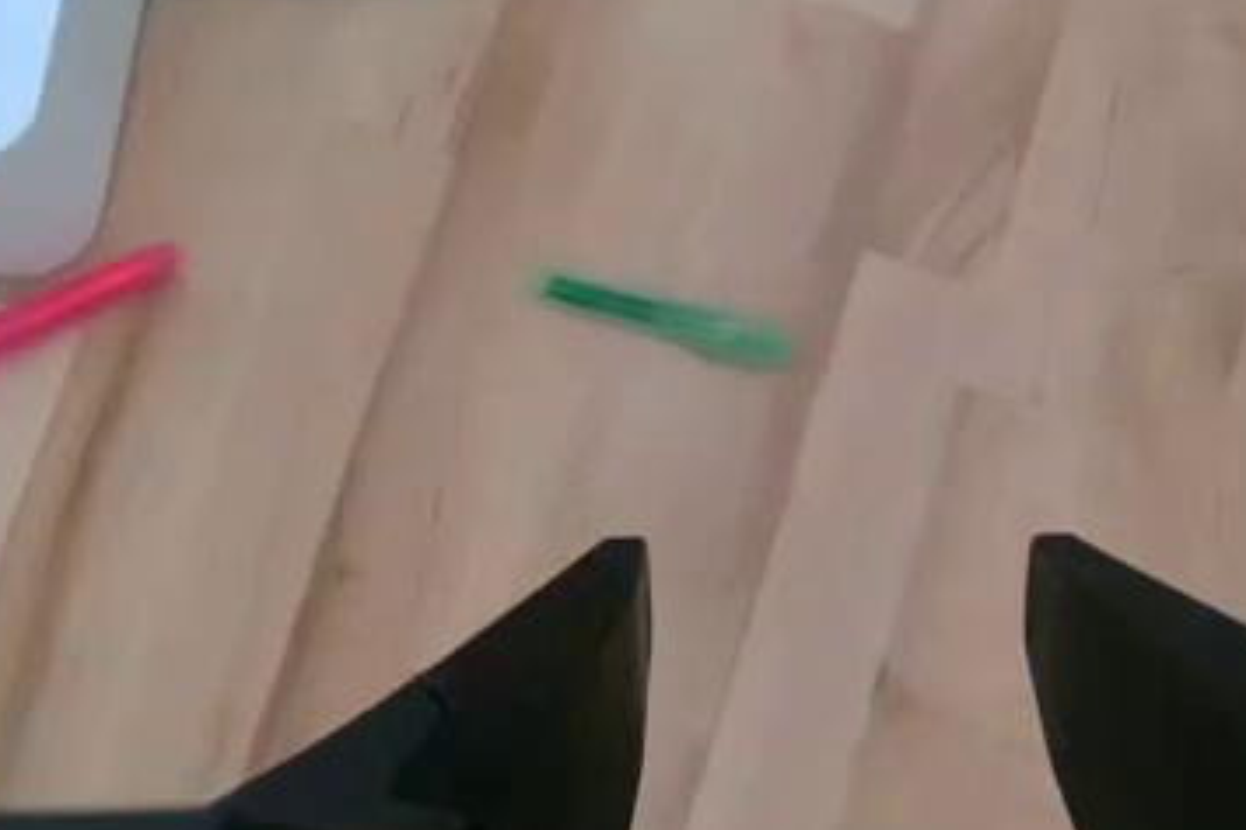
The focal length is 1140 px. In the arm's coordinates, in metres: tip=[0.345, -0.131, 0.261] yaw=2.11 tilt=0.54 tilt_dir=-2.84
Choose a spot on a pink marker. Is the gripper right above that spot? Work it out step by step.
Pink marker: pixel (22, 320)
Spot straight below the gripper: (667, 600)
Offset right in the picture: about -0.204 m
Offset up in the picture: about 0.088 m
Picture right, in the arm's axes = (cos(yaw), sin(yaw)) = (cos(2.11), sin(2.11)) = (-0.513, 0.858)
Picture up, in the arm's axes = (-sin(yaw), cos(yaw)) = (-0.858, -0.513)
Move = offset right * picture right + offset up * picture up = -0.204 * (-0.513, 0.858) + 0.088 * (-0.858, -0.513) = (0.029, -0.220) m
Target = tip + move = (0.345, -0.131) + (0.029, -0.220) = (0.374, -0.351) m
Length of the move = sqrt(0.029^2 + (-0.220)^2) = 0.222 m
Lined up (within 0.02 m)? 0.222 >= 0.02, so no
